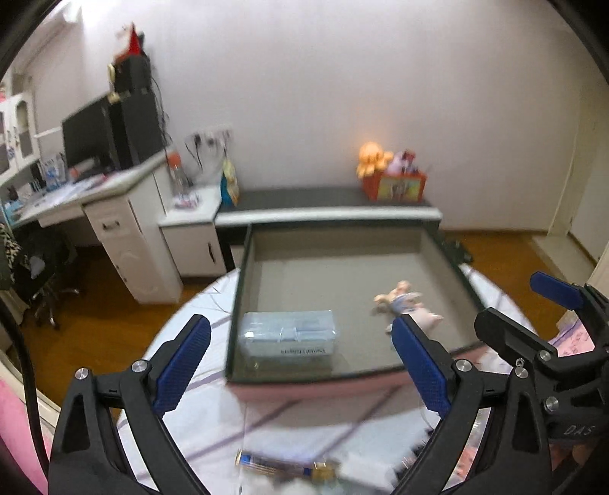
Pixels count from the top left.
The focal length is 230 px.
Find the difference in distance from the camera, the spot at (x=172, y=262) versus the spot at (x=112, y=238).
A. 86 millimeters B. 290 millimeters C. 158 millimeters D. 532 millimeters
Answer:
B.
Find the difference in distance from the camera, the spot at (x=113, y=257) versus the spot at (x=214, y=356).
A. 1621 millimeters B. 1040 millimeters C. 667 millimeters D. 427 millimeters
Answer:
C.
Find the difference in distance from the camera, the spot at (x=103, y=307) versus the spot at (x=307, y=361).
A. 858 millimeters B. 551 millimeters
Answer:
A.
